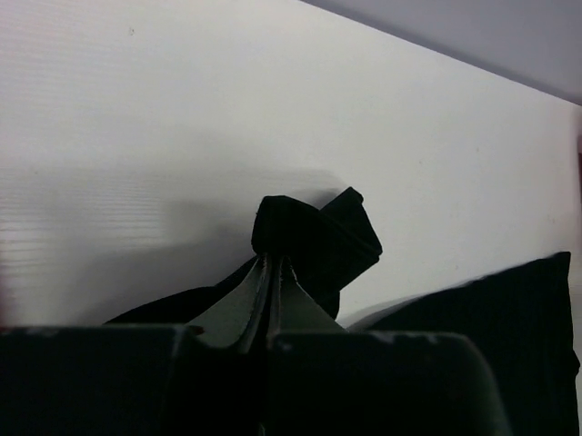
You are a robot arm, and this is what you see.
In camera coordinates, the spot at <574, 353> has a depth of 49.1 centimeters.
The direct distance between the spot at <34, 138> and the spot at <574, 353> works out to 65.1 centimeters.
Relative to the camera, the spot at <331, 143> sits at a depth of 27.8 centimeters.
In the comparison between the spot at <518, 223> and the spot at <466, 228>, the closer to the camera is the spot at <466, 228>.
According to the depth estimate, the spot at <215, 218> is 22.7 centimeters from the camera.
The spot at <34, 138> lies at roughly 17.7 centimeters from the camera.
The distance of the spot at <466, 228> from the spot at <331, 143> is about 19.1 centimeters.
